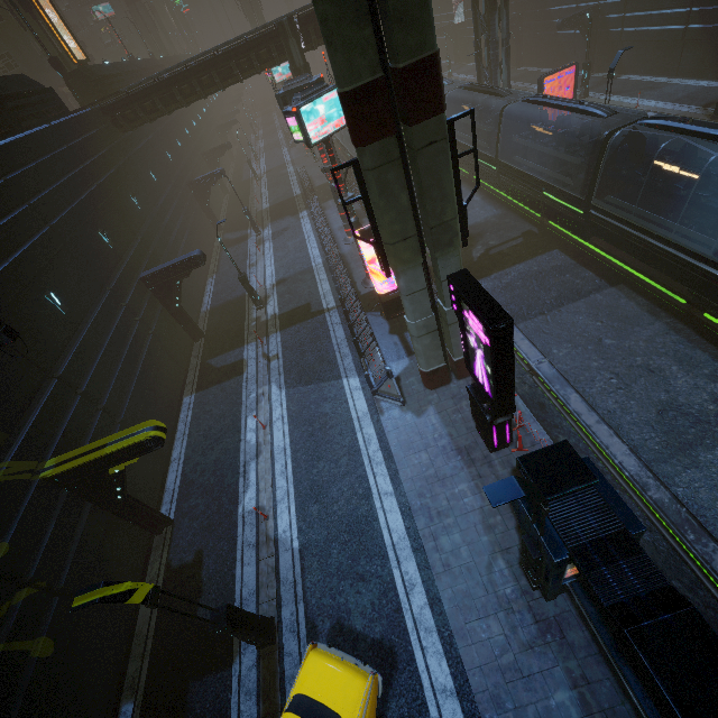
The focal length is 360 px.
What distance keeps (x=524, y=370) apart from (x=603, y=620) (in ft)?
29.5

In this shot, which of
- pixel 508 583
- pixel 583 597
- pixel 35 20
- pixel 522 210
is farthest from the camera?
pixel 35 20

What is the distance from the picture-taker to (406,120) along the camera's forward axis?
323 inches

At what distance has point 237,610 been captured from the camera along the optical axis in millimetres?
9000

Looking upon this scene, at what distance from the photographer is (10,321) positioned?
1160 centimetres

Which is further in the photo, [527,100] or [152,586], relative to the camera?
[527,100]

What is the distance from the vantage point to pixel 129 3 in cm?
5338

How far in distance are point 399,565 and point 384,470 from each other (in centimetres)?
305

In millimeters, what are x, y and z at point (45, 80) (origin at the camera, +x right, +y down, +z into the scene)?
(-32972, -29315, 37750)

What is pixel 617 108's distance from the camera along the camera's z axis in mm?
26969

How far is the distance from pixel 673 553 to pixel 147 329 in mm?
22085

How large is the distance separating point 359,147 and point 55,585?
46.0 ft

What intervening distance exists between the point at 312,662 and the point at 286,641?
7.77ft

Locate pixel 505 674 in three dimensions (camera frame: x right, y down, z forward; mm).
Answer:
(3352, 7230, 8219)

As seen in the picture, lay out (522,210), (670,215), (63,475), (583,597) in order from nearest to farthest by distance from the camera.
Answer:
(583,597)
(63,475)
(670,215)
(522,210)

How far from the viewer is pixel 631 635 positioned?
5.38 m

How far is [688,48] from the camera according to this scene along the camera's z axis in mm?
25969

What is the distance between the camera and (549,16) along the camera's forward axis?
36.4 meters

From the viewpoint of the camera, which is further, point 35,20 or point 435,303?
point 35,20

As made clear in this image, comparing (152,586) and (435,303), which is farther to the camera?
(435,303)

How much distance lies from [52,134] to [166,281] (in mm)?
7927

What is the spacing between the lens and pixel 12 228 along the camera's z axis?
12789mm

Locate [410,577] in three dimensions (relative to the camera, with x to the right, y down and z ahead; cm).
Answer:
(144, 617, 1015)
